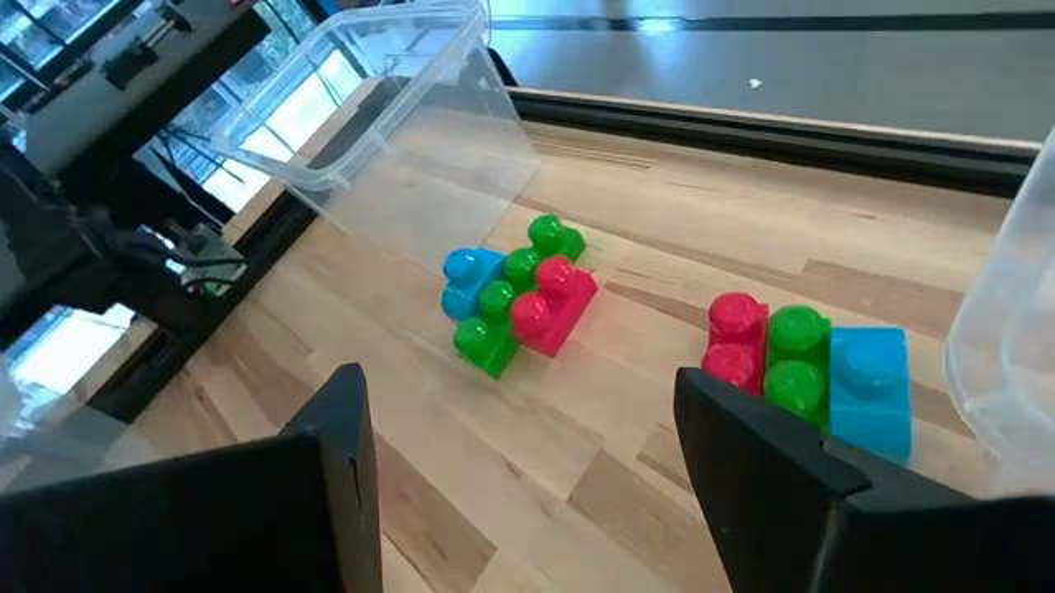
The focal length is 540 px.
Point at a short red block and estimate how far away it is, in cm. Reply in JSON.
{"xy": [548, 307], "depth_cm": 36.5}
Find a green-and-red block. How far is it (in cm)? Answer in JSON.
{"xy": [518, 295], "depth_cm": 38.3}
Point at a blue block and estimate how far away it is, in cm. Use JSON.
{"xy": [869, 420], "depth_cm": 23.4}
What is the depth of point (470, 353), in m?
0.369
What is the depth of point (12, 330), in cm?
79.6
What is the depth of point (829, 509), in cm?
6.1
